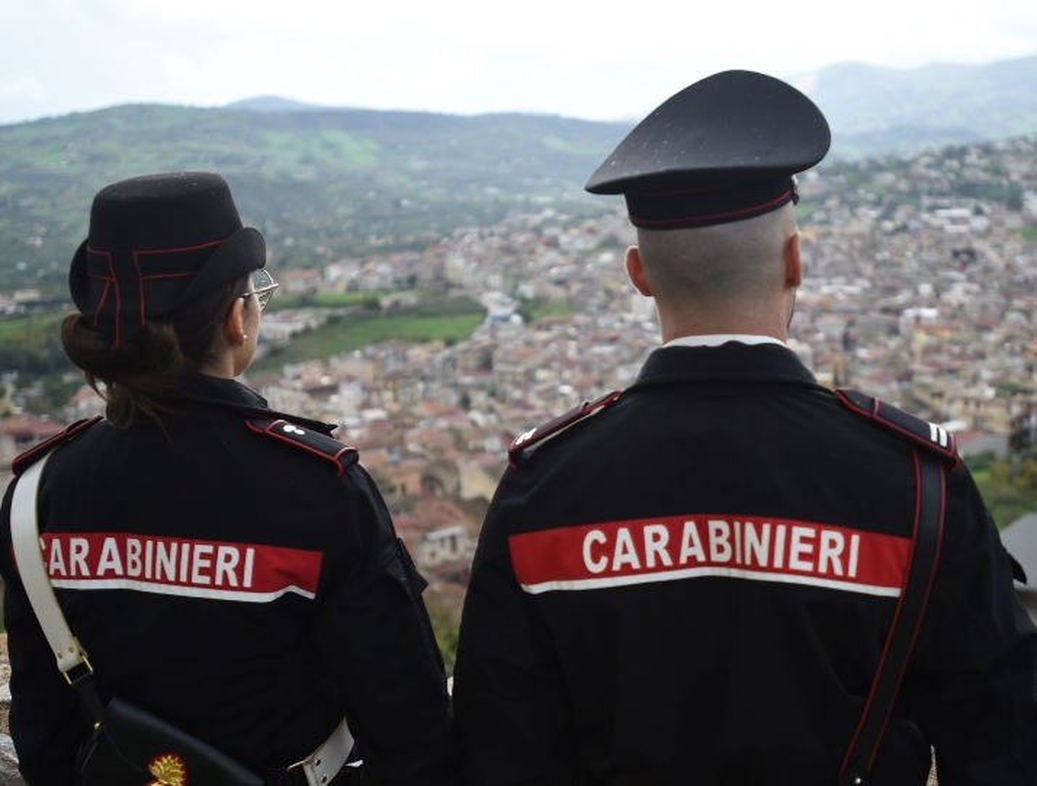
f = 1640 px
Query: Sanity check: how long is the epaulette @ x=902, y=423 really?
Result: About 0.14m
Query: how long is the black pouch with emblem @ x=153, y=754 actually, not in the image
Result: About 0.20m
Query: Compute the real length of the black peaked cap @ x=716, y=153.
Result: About 0.25m
